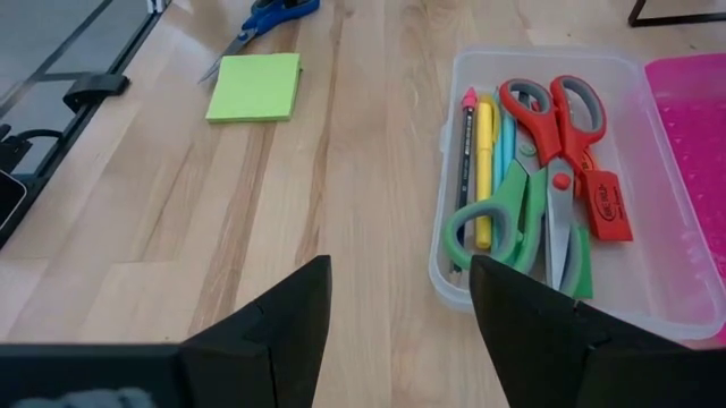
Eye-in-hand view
<question>Please report the left/right offset of the orange eraser at (x=608, y=222) from the gripper.
A: right by 13.6 centimeters
B: left by 13.6 centimeters</question>
<answer>A</answer>
<question>Advance the TCP 20 centimeters along its approach direction: would it remain short of the orange eraser at (x=608, y=222)?
A: Yes
B: No</question>
<answer>B</answer>
<question>What's the lateral misalignment of the blue-handled scissors at (x=266, y=20) relative to the jaws?
A: left by 12.1 centimeters
B: right by 12.1 centimeters</question>
<answer>A</answer>
<question>Along the gripper's pointing direction, how far is the fingertip plane from the blue-handled scissors at (x=266, y=20)?
A: 64.8 centimeters
B: 19.7 centimeters
C: 117.6 centimeters
D: 35.7 centimeters</question>
<answer>D</answer>
